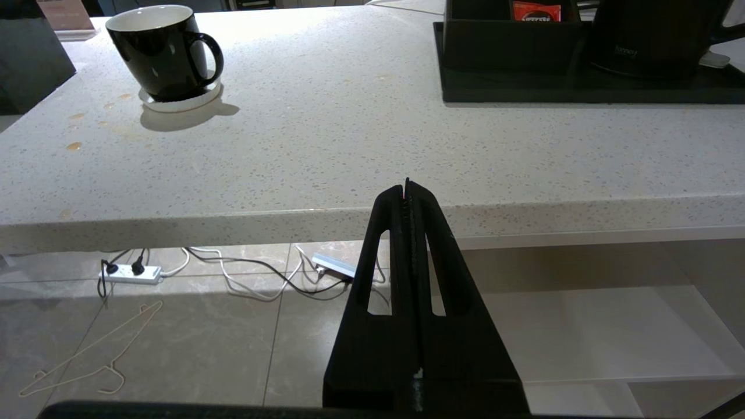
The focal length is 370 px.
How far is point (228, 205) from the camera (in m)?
0.315
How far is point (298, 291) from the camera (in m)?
1.265
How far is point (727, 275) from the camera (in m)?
0.620
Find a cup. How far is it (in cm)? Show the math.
Position in the image: (160, 53)
Opposite edges: (131, 74), (210, 35)
Span in the image = √((210 - 131)² + (74 - 35)²) = 88 px
True span ≈ 10.0 cm
Depth = focal length · true span / span in the image = 370 · 10.0 / 88 = 42.0 cm
